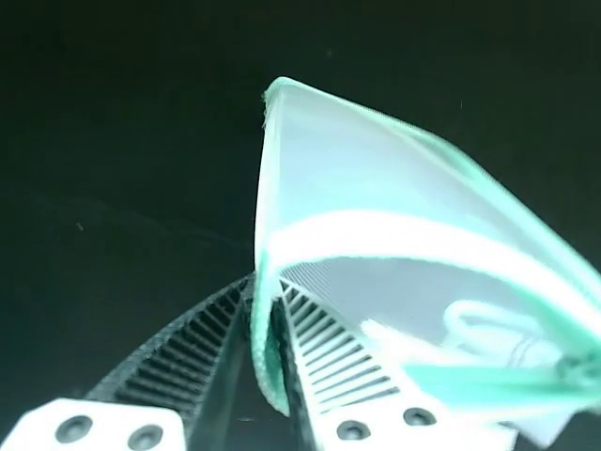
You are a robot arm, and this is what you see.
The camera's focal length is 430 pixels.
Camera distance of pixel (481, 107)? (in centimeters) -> Approximately 28.1 cm.
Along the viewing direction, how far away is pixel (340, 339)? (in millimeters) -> 101 mm or so.
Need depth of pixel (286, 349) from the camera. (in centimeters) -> About 10.1 cm from the camera.
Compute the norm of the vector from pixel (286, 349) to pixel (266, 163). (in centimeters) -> approx 16.7 cm
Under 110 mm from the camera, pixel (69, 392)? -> No.
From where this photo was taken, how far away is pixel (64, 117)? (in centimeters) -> Depth: 25.3 cm.
